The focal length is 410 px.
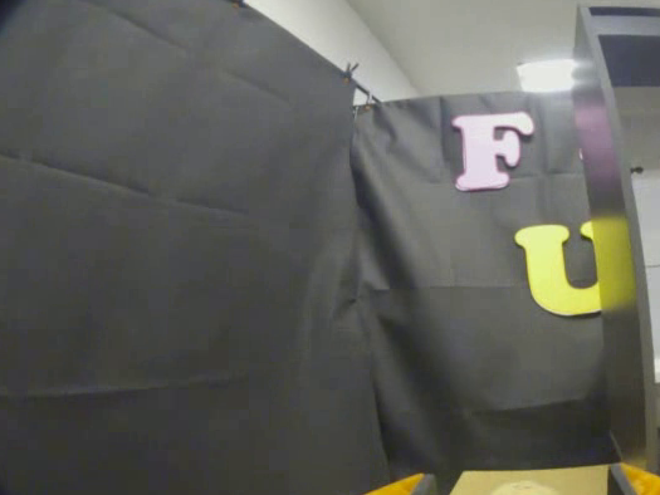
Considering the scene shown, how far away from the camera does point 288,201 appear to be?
109.4cm

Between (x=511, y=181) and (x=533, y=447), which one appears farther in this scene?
(x=511, y=181)

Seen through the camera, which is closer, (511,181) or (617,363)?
(617,363)

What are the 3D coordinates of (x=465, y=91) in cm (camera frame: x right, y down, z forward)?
(105.9, -156.7, 312.9)

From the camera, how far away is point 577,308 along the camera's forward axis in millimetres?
969

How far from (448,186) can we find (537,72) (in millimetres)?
2118

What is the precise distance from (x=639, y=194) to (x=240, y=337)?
0.90 m

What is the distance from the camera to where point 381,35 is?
2568 mm

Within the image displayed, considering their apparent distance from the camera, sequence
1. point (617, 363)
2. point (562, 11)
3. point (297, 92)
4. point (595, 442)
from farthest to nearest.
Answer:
point (562, 11), point (297, 92), point (595, 442), point (617, 363)

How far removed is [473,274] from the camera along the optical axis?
1.12 meters

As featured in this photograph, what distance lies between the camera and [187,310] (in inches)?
30.98

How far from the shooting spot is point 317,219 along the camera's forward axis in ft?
3.84

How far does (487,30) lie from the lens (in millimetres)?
2318

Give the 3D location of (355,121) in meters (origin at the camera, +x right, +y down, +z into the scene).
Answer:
(0.063, -0.522, 1.436)

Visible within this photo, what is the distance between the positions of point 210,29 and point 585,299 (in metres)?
1.38

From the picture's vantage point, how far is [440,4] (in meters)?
2.15

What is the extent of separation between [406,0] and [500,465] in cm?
282.9
